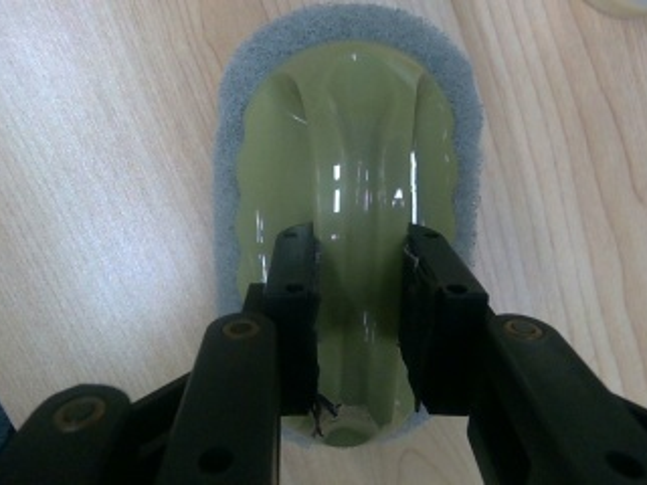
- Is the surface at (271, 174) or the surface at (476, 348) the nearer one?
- the surface at (476, 348)
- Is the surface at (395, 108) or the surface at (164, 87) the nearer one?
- the surface at (395, 108)
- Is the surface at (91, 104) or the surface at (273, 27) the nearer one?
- the surface at (273, 27)
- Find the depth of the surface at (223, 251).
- about 0.146 meters
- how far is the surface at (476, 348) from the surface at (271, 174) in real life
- about 0.059 meters
